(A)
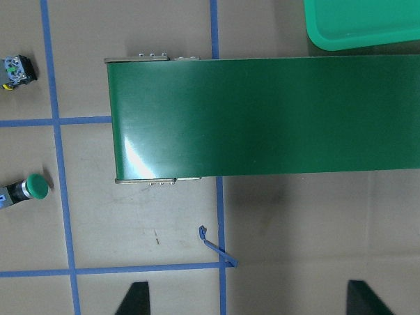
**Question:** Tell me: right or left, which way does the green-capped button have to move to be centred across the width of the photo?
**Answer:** right

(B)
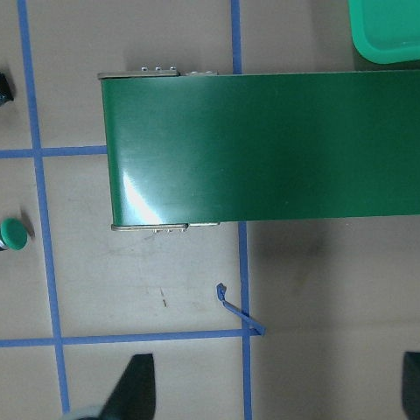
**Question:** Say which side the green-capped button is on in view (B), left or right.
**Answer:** left

